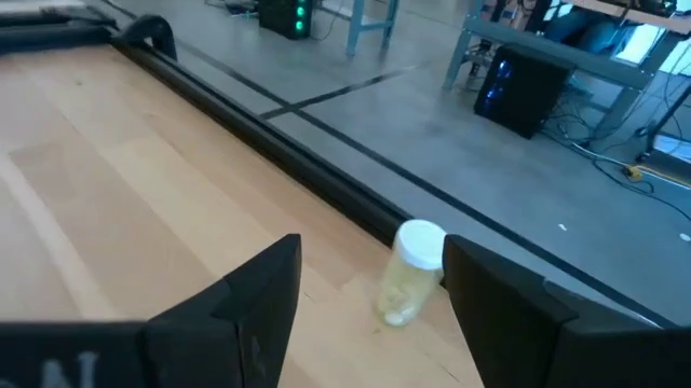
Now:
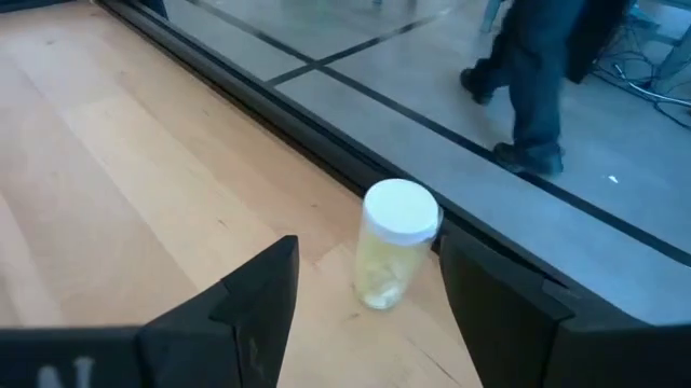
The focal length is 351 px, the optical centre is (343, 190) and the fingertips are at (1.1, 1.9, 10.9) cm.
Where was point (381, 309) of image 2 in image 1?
[399, 326]
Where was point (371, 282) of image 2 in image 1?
[391, 303]
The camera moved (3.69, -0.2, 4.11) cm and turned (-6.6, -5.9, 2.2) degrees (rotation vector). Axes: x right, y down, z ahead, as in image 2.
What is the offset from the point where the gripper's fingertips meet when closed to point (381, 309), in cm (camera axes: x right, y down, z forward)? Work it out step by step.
Match in image 1: (399, 326)
Lens distortion: small
With the camera's turn undone = (399, 326) rotated by (6.6, 5.9, -2.2) degrees = (438, 281)
Shift in x = 438 - 381 = 57 px
Pixels from centre = 438 - 343 = 95 px
Depth = (focal length × move right - pixels from centre × move ahead) / shift = (351 × 3.69 - 95 × 4.11) / 57 = (1295.19 - 390.45) / 57 = 904.74 / 57 = 15.9 cm
Right of the camera = (x - centre x) × depth / focal length = (381 - 343) × 15.9 / 351 = 1.7 cm
Down from the camera = (y - centre y) × depth / focal length = (309 - 190) × 15.9 / 351 = 5.4 cm
From the fingertips = (right, down, depth) - fingertips = (1.7, 5.4, 15.9) - (1.1, 1.9, 10.9) = (0.6, 3.5, 5.0) cm
Between the fingers? no
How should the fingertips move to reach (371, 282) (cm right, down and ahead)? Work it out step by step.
Match in image 1: (391, 303)
Lens distortion: small
With the camera's turn undone = (391, 303) rotated by (6.6, 5.9, -2.2) degrees = (430, 259)
Shift in x = 430 - 371 = 59 px
Pixels from centre = 430 - 343 = 87 px
Depth = (focal length × move right - pixels from centre × move ahead) / shift = (351 × 3.69 - 87 × 4.11) / 59 = (1295.19 - 357.57) / 59 = 937.62 / 59 = 15.9 cm
Right of the camera = (x - centre x) × depth / focal length = (371 - 343) × 15.9 / 351 = 1.3 cm
Down from the camera = (y - centre y) × depth / focal length = (282 - 190) × 15.9 / 351 = 4.2 cm
From the fingertips = (right, down, depth) - fingertips = (1.3, 4.2, 15.9) - (1.1, 1.9, 10.9) = (0.2, 2.3, 5.0) cm
Between the fingers? no
